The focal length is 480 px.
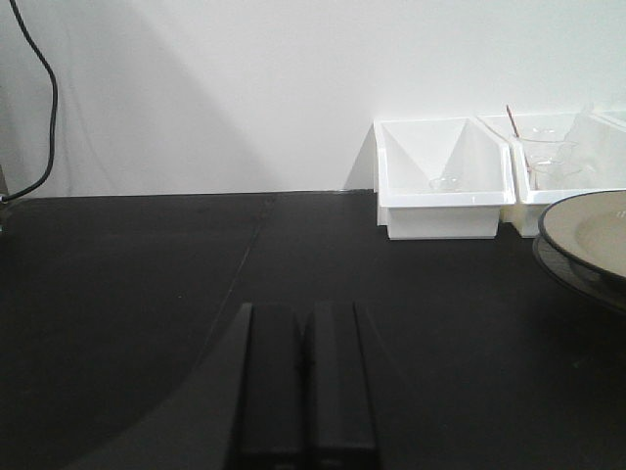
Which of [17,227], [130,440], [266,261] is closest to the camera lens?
[130,440]

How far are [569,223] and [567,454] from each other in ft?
0.77

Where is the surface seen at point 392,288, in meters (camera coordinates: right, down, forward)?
(0.096, 0.078, 0.509)

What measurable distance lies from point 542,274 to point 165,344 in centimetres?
39.0

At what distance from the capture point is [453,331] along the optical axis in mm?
433

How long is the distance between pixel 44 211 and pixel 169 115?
0.870 ft

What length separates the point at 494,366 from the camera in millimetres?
385

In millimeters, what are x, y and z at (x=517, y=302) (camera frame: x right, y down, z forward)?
(209, 85, 469)

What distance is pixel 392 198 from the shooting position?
1.899 ft

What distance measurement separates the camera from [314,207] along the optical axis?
2.439ft

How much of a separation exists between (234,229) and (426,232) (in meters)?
0.27

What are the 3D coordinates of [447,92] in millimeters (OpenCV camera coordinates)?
(225, -187, 747)

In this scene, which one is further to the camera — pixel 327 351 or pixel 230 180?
pixel 230 180

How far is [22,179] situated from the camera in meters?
0.88

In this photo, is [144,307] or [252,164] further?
[252,164]

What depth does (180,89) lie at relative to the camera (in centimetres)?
78.9

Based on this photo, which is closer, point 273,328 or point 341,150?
point 273,328

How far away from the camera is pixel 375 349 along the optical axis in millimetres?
95

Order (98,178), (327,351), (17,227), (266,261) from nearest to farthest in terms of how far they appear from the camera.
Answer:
(327,351) → (266,261) → (17,227) → (98,178)

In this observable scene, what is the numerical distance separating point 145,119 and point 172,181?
0.371 ft

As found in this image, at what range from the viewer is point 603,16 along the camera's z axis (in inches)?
27.00

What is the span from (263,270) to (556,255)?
30.3 cm

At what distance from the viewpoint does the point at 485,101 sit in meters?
0.75
